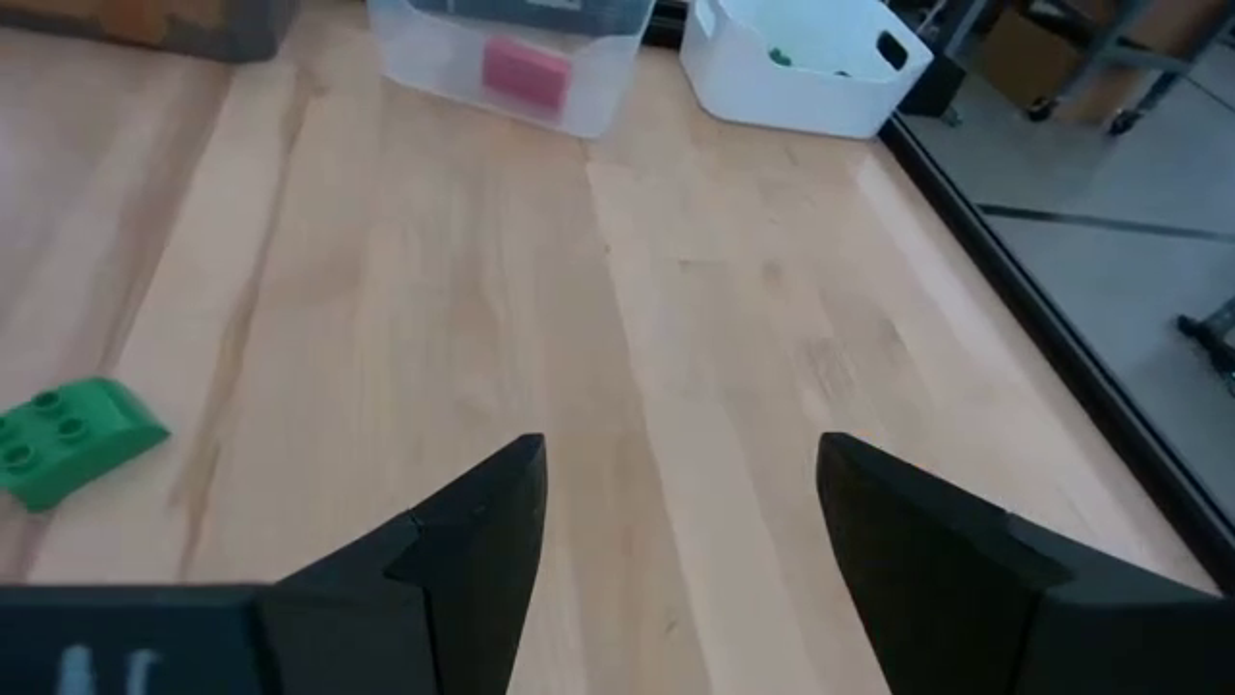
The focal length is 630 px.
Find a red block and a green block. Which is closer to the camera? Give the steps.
Red block: pixel (525, 70), depth ≈ 41.9 cm
Green block: pixel (83, 427), depth ≈ 21.5 cm
Comparison: 21.5 < 41.9
Closer to the camera: green block
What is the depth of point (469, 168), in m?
0.394
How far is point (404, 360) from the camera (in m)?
0.290
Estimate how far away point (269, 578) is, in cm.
21.7
